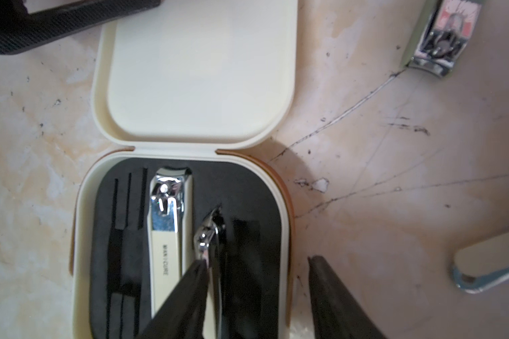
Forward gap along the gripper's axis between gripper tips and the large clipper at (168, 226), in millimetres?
14mm

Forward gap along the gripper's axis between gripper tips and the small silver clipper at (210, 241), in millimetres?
10mm

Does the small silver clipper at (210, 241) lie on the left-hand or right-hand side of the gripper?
left

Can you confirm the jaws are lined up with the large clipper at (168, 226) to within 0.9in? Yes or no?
no

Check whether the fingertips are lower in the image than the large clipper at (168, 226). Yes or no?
yes

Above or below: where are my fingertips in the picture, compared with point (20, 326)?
above

